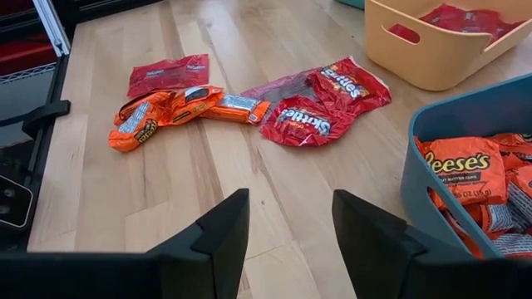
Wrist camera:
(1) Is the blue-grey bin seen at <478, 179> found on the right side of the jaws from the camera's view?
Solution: Yes.
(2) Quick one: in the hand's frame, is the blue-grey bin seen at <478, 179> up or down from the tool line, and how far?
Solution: Down: 2.7 cm.
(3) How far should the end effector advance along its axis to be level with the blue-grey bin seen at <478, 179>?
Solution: About 6.9 cm.
